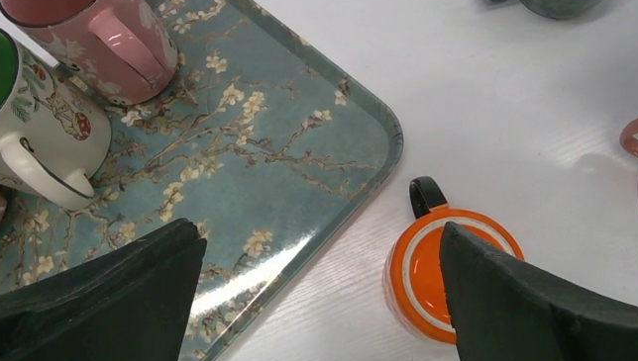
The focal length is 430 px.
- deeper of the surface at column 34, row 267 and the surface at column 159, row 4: surface at column 159, row 4
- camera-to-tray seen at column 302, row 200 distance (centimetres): 35.9
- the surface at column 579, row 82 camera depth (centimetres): 36.9
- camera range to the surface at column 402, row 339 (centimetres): 32.3
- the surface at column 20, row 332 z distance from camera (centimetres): 6.7
